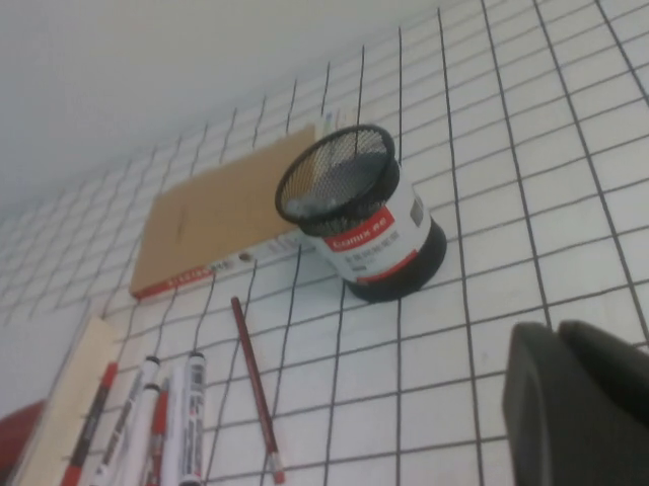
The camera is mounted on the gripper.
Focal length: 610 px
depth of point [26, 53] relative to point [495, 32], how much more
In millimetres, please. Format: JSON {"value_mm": 201}
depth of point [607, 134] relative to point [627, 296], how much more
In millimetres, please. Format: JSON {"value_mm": 87}
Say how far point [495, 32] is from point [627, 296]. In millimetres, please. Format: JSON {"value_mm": 347}
